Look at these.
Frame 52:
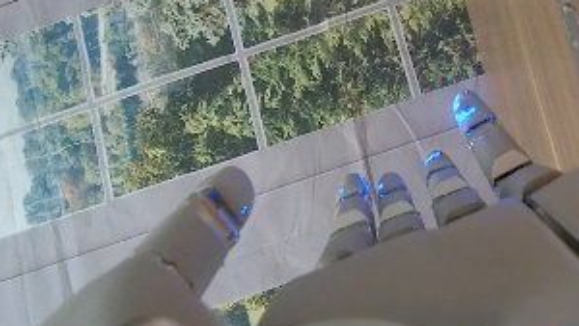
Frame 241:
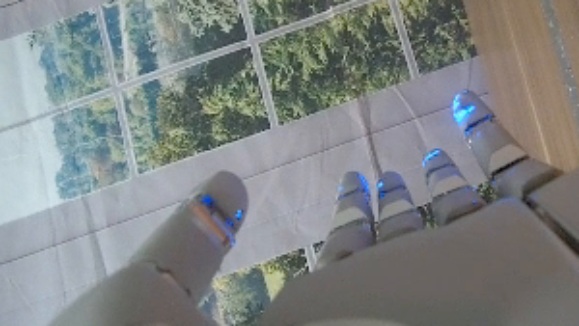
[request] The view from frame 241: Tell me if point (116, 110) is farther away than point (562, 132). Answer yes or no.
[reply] yes
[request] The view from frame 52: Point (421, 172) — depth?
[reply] 19.2 in
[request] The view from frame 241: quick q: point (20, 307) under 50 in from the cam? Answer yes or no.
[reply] yes
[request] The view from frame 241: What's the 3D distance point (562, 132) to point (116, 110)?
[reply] 21.7 in
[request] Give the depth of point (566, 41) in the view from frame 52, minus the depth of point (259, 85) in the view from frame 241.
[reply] -13.9 in
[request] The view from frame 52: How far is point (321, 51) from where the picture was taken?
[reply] 20.8 in
